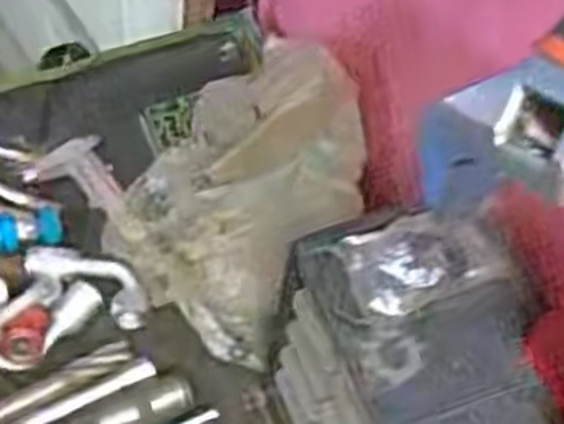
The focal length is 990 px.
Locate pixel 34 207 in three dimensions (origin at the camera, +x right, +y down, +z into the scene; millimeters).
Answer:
(-199, -4, 784)

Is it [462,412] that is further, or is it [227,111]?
[227,111]

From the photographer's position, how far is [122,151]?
82.1 centimetres

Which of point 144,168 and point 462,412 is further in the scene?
point 144,168

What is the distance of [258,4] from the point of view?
34.39 inches

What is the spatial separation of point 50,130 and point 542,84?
57.6cm

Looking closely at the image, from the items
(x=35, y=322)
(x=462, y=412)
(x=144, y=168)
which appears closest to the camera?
(x=462, y=412)

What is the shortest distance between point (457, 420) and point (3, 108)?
48.7cm

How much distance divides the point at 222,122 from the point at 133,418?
0.771ft

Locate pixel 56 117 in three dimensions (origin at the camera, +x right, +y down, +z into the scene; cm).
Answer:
(-19.0, -8.0, 82.6)

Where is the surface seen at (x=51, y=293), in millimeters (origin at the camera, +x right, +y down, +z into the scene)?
(-175, 62, 744)

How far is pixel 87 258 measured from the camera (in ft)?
2.474

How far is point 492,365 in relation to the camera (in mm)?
529

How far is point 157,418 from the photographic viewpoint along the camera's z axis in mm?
686

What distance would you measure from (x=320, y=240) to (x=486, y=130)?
0.234 metres

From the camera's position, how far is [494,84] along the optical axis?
32.9 cm

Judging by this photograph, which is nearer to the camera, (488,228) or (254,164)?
(488,228)

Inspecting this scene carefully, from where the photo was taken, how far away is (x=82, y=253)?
754mm

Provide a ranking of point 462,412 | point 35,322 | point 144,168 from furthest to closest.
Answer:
1. point 144,168
2. point 35,322
3. point 462,412

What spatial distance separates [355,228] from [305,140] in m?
0.200

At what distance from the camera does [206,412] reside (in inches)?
26.98

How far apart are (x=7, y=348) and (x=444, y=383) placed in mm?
326

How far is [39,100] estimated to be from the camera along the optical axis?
2.732ft
